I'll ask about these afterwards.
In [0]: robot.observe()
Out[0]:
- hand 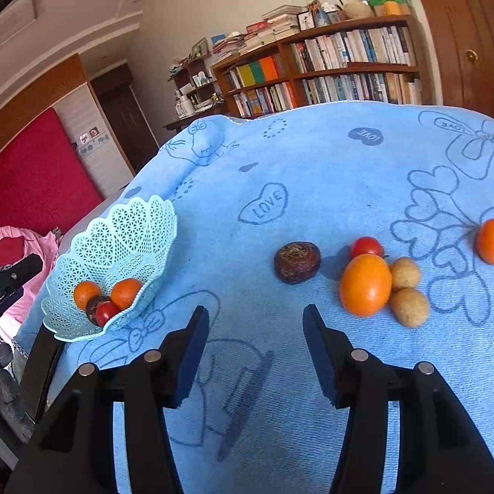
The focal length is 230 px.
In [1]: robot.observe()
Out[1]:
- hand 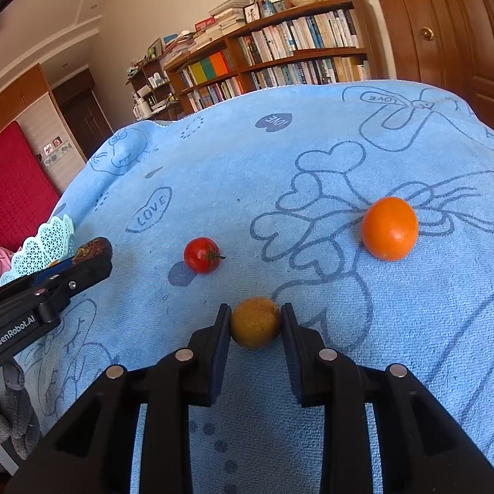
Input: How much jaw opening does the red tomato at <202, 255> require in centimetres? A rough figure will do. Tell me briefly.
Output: Edge to edge, the red tomato at <202, 255> spans 3 cm.
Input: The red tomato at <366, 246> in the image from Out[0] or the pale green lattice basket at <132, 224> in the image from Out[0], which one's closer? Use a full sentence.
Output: Of the pale green lattice basket at <132, 224> in the image from Out[0] and the red tomato at <366, 246> in the image from Out[0], the lower depth value goes to the red tomato.
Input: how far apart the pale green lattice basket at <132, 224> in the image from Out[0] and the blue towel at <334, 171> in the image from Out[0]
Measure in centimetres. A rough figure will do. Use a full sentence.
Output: As the crow flies, the pale green lattice basket at <132, 224> in the image from Out[0] to the blue towel at <334, 171> in the image from Out[0] is 29 cm.
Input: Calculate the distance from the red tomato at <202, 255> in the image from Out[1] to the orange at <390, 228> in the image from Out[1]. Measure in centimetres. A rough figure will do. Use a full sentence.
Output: The red tomato at <202, 255> in the image from Out[1] and the orange at <390, 228> in the image from Out[1] are 12 cm apart.
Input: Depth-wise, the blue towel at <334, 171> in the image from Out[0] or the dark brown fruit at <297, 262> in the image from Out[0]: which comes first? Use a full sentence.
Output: Between the dark brown fruit at <297, 262> in the image from Out[0] and the blue towel at <334, 171> in the image from Out[0], the nearer to the camera turns out to be the dark brown fruit.
